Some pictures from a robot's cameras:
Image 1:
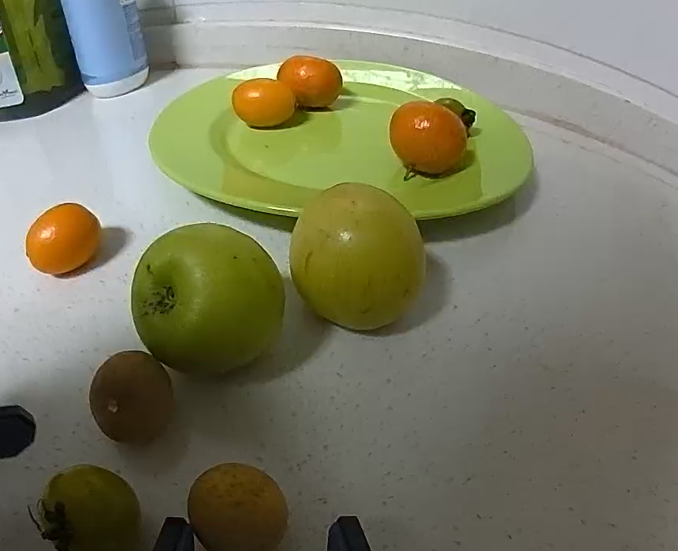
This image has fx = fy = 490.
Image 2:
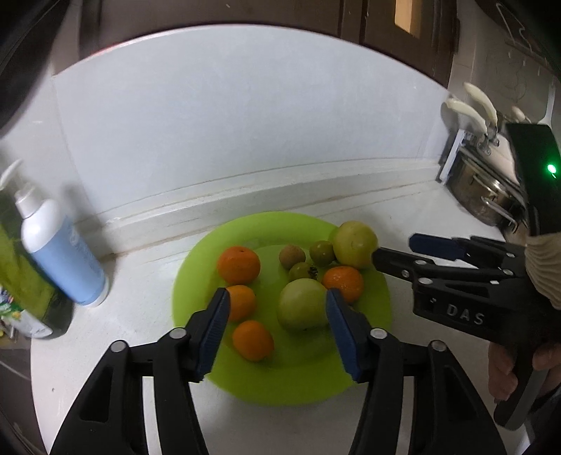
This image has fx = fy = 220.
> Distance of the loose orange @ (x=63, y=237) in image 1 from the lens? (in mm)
It's about 188 mm away.
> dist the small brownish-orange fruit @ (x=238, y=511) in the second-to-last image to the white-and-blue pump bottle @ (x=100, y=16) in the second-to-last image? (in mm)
It's about 390 mm.
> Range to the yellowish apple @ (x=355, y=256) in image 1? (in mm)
I'd say 157 mm.
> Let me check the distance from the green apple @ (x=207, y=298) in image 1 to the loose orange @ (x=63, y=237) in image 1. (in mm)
About 100 mm apart.
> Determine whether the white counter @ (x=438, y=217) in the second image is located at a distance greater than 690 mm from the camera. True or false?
False
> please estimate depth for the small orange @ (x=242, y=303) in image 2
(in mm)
That's 180 mm.
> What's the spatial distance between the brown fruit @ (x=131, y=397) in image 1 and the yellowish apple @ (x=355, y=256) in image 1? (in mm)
I'd say 82 mm.
